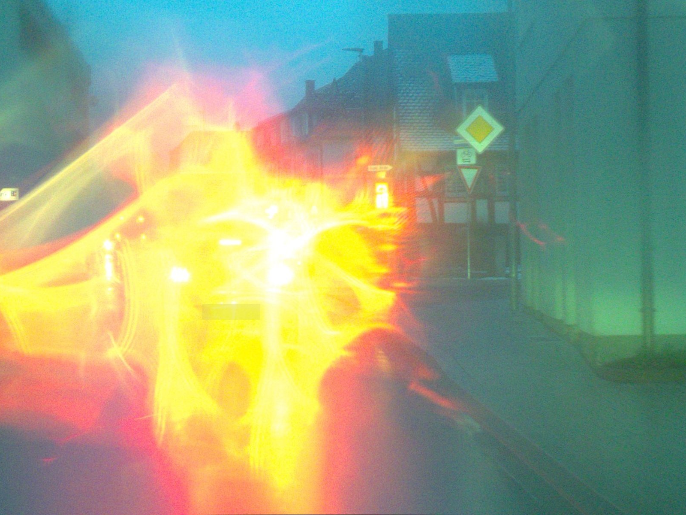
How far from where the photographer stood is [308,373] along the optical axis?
1781 centimetres

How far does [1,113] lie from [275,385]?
38.5 m

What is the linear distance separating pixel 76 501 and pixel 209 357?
952 centimetres

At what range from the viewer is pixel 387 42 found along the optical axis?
78.2 feet

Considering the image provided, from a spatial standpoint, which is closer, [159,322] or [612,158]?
[612,158]

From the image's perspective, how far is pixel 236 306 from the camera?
17573 millimetres

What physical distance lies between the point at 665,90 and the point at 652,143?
500mm

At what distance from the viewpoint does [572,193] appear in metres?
17.3

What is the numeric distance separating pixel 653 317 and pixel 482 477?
35.1ft

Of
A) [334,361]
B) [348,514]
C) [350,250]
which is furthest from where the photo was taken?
[350,250]

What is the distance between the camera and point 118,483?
8.46 meters

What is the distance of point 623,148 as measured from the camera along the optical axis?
13943mm

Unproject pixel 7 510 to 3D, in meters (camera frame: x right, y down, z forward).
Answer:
(-1.78, 1.33, 7.76)

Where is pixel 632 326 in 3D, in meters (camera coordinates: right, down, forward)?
(2.75, 0.65, 13.98)

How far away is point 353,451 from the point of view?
9.59 meters

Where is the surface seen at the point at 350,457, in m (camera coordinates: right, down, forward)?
(0.05, 1.31, 9.72)

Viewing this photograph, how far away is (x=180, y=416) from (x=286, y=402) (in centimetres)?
129

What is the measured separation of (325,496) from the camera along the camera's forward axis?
821 centimetres

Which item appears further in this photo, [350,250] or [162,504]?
[350,250]

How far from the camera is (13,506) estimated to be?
306 inches

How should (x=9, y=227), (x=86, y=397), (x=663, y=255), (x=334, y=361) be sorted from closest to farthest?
(x=86, y=397)
(x=663, y=255)
(x=334, y=361)
(x=9, y=227)

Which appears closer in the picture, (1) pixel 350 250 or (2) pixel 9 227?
(1) pixel 350 250

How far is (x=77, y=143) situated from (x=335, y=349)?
53839 millimetres
